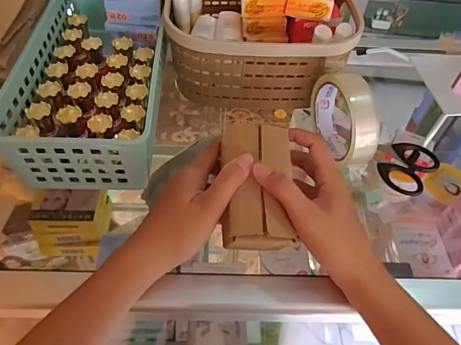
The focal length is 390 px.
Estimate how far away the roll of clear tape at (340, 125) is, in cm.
40.4
